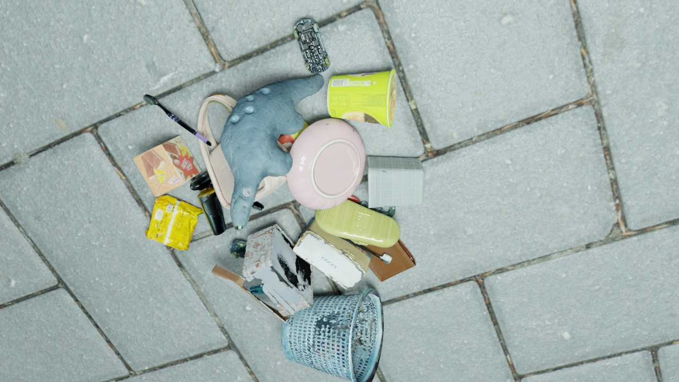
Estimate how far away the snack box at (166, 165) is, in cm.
104.4
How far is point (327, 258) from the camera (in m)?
1.083
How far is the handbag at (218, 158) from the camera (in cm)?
100.4
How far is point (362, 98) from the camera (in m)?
0.891
